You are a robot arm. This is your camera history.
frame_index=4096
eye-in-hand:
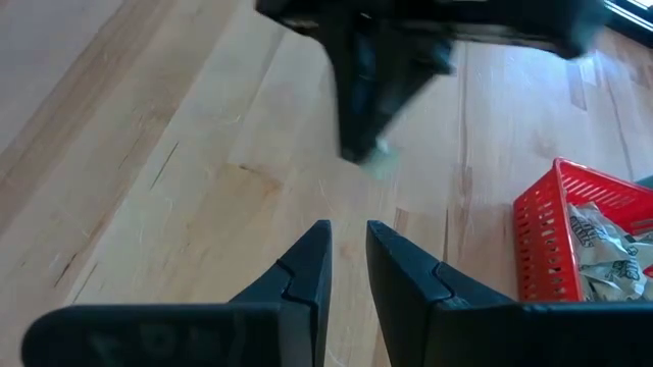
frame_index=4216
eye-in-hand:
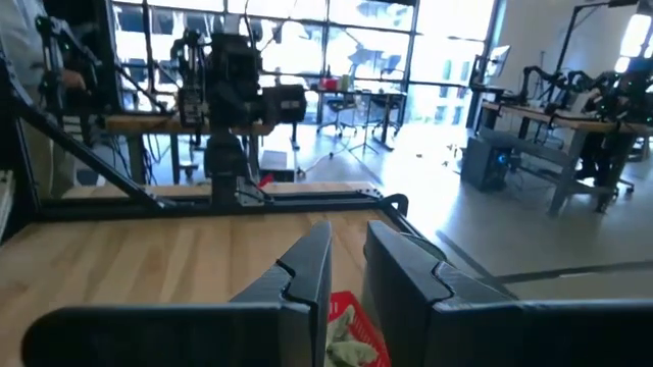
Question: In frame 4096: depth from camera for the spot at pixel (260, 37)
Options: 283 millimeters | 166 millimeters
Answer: 283 millimeters

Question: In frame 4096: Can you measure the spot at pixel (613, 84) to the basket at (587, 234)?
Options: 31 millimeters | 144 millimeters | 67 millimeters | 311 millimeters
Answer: 311 millimeters

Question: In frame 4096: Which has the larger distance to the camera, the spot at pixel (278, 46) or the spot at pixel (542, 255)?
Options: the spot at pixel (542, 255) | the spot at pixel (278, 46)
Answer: the spot at pixel (278, 46)

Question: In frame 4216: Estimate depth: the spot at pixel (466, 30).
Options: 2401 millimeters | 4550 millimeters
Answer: 4550 millimeters

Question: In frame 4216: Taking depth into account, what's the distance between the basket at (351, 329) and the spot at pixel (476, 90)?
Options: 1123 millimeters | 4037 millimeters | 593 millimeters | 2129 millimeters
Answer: 4037 millimeters

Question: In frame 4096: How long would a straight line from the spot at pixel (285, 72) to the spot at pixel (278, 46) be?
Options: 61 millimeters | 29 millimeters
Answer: 29 millimeters

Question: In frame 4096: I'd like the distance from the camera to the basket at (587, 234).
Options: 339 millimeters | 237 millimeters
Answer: 237 millimeters

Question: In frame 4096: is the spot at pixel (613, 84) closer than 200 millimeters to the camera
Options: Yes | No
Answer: No

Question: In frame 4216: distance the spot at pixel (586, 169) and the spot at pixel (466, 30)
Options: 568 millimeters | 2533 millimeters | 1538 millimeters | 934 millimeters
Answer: 2533 millimeters

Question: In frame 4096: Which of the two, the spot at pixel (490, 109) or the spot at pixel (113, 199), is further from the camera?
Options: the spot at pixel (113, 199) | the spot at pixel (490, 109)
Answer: the spot at pixel (490, 109)

